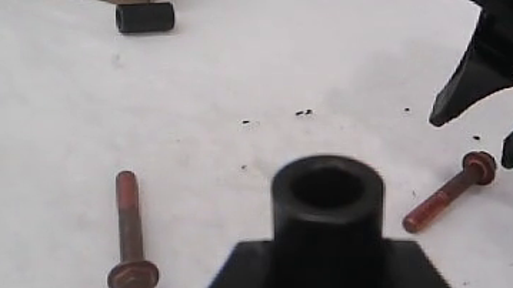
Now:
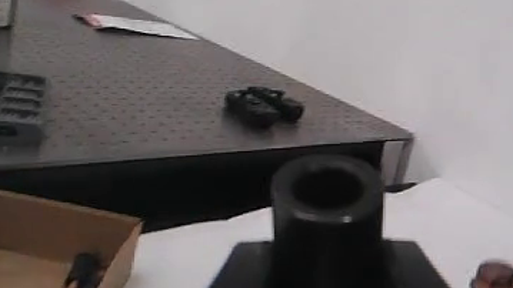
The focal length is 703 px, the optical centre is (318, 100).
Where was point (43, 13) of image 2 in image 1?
out of view
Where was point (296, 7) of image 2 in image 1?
out of view
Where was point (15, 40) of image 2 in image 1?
out of view
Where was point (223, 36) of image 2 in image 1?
out of view
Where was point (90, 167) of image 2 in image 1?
out of view
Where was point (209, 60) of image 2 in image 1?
out of view
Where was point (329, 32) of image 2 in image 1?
out of view
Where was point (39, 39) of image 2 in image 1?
out of view
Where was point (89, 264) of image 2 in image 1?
out of view
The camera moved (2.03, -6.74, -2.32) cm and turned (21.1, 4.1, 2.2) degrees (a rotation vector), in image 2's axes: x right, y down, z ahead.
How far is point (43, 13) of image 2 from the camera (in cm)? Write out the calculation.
Match in image 1: out of view, so can't triangulate
Depth ~ 121.2 cm
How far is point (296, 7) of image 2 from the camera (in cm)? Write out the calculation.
Match in image 1: out of view, so can't triangulate
Depth ~ 113.8 cm
